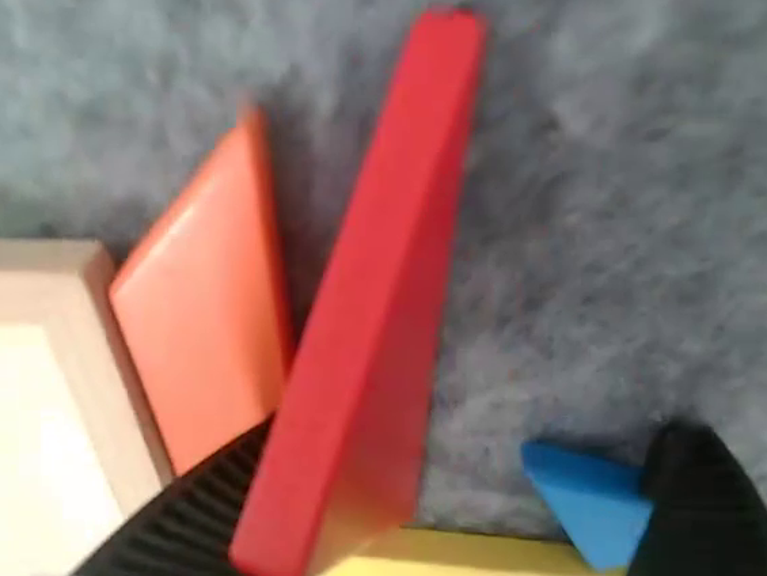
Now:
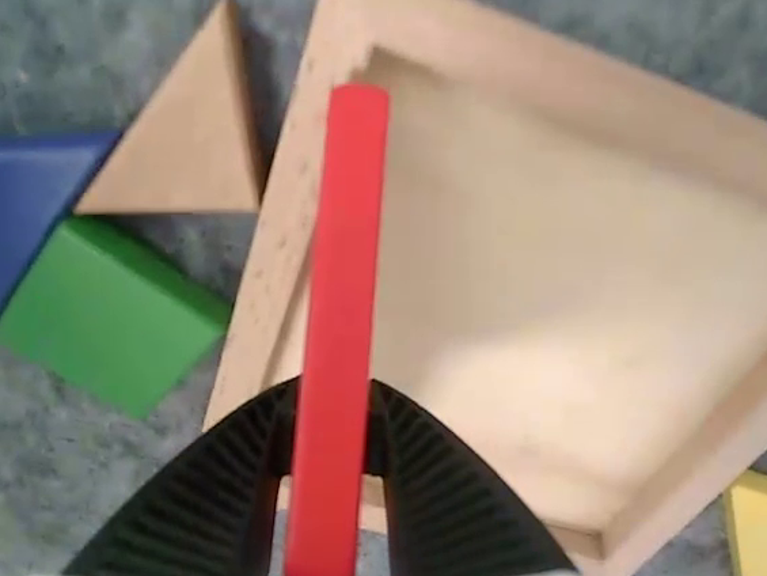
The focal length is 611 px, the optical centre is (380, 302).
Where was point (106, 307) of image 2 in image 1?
out of view
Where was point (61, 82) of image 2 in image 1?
out of view
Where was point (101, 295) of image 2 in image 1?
out of view
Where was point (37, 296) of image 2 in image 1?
out of view
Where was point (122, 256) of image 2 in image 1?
out of view
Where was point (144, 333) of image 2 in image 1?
out of view
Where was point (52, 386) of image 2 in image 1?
out of view
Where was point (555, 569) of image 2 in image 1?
on the gripper
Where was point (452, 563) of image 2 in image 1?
on the gripper
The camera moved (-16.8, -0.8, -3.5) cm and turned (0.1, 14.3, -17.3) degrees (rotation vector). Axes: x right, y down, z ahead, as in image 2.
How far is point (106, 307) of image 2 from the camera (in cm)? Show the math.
Match in image 1: out of view, so can't triangulate
Depth by eye ~ 11.8 cm
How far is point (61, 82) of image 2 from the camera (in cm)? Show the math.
Match in image 1: out of view, so can't triangulate
Depth by eye ~ 10.5 cm
